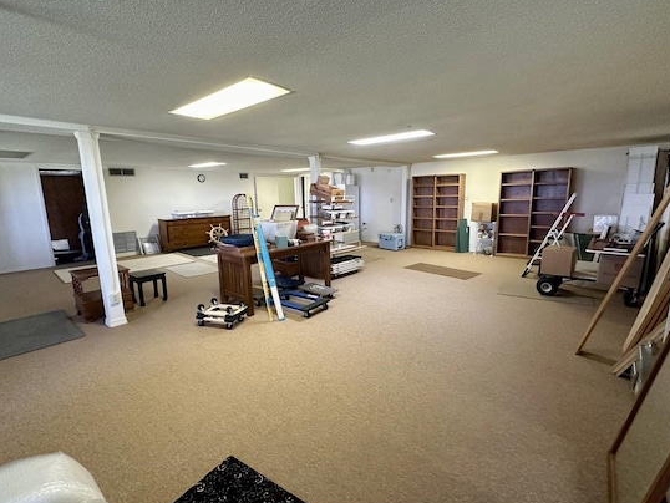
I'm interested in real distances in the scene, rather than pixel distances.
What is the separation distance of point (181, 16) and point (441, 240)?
8.19 meters

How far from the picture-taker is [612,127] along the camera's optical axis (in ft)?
13.4

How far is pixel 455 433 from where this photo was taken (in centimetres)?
203

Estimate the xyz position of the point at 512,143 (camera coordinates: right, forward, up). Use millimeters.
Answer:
(3079, 5384, 1866)

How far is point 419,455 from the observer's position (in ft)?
6.18

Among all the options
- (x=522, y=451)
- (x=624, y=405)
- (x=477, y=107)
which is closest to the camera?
(x=522, y=451)

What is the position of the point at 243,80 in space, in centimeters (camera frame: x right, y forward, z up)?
(-64, 221, 121)

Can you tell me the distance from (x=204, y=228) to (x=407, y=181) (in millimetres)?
6105

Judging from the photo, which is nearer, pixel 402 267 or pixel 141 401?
pixel 141 401

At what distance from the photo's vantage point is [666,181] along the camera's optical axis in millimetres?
4735

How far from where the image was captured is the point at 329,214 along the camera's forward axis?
5.88 m

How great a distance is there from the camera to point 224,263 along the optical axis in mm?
4486

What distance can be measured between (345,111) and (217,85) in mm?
1260

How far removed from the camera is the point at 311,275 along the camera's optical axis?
5.63 m

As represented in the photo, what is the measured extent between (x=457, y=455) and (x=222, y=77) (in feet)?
9.43

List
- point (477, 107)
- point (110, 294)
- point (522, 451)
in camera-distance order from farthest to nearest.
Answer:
1. point (110, 294)
2. point (477, 107)
3. point (522, 451)

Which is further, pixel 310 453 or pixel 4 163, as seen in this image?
pixel 4 163

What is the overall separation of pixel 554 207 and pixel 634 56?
5720mm

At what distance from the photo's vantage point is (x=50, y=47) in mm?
1690

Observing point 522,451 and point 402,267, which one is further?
point 402,267

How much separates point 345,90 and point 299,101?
1.57 feet

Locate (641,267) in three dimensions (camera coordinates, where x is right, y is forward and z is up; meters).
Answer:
(4.10, 4.12, -0.21)

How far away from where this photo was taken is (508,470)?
1.76 meters
